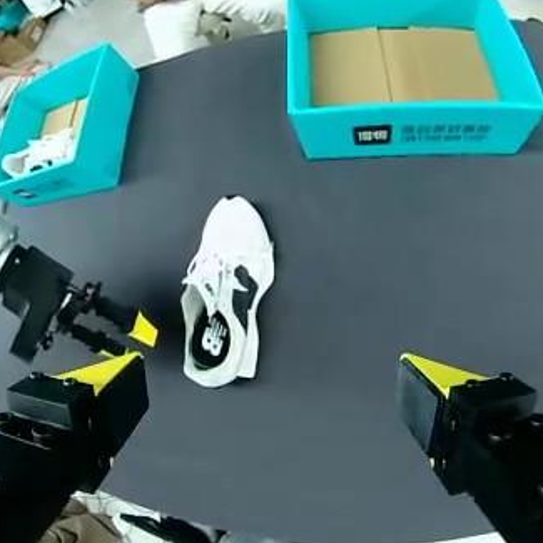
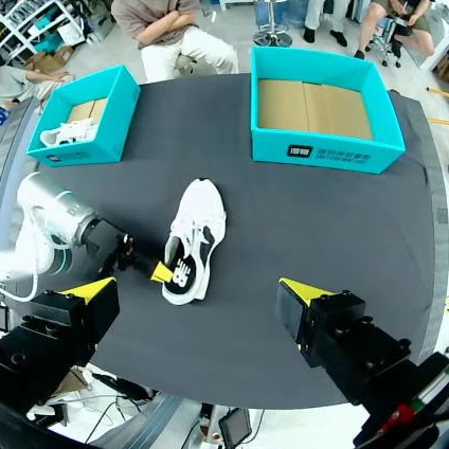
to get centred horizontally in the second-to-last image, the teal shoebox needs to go left.
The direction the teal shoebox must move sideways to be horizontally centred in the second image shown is left.
